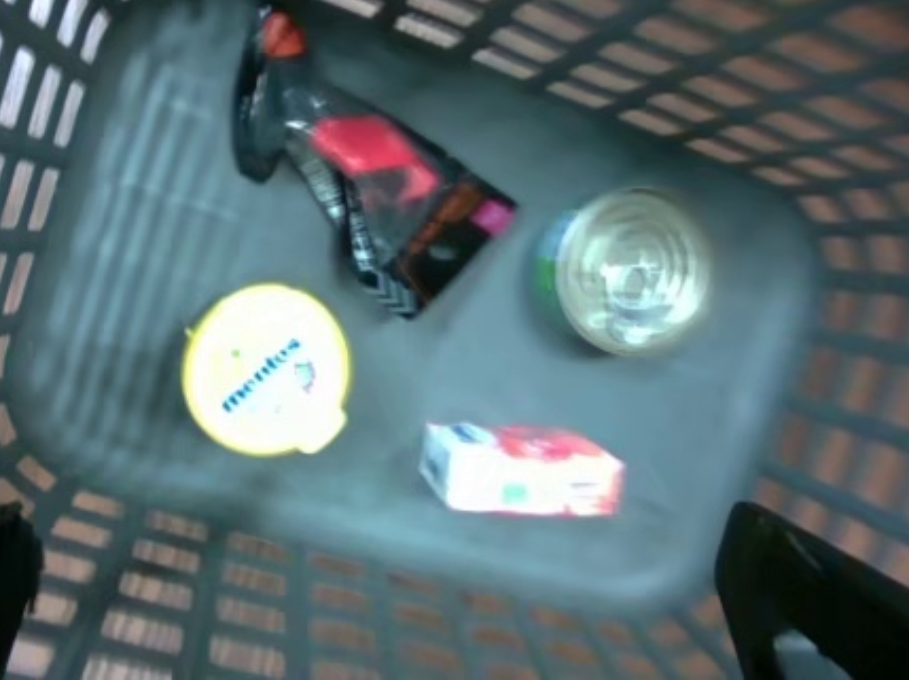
The actual distance between the basket seen at (884, 109) and the small carton seen at (524, 469) is close to 185 mm.
The true width of the can is 77 mm.
The dark packet is at a depth of 289 mm.
The small carton lies at roughly 284 mm from the camera.
